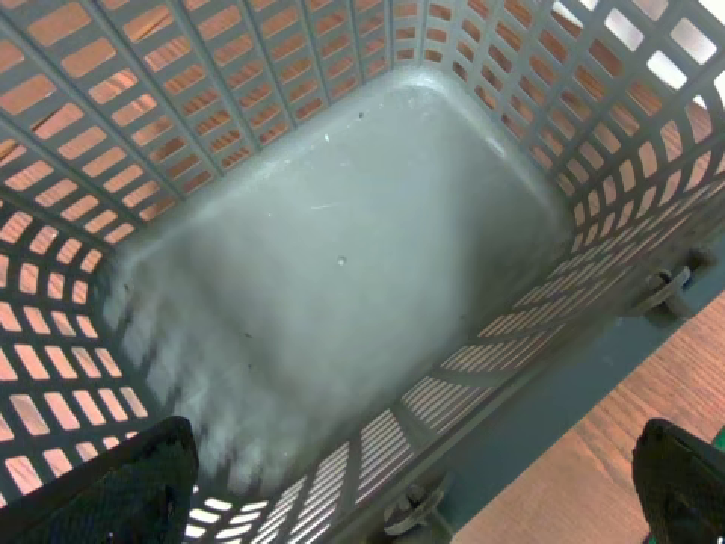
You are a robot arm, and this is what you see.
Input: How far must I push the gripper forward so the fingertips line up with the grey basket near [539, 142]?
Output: 0.33 metres.
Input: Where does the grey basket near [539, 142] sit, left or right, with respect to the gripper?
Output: Right.
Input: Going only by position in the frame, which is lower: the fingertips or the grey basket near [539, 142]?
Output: The fingertips.
